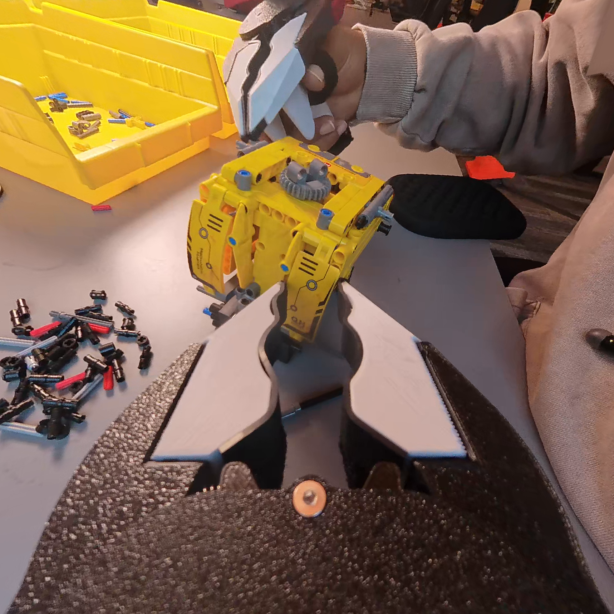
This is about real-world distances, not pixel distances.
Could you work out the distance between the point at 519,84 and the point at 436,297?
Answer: roughly 24.6 cm
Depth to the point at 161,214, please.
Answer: Estimated at 30.7 cm.
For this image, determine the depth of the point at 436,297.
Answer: Somewhere near 27.4 cm.
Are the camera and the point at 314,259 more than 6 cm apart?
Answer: yep
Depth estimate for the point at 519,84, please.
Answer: Looks like 30.2 cm.
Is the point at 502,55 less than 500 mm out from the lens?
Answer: yep
